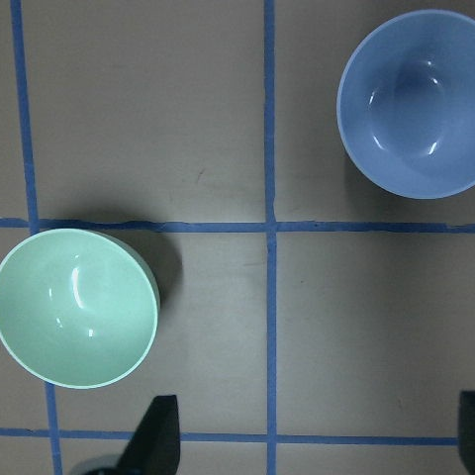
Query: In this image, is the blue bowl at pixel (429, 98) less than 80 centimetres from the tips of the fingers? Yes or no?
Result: yes
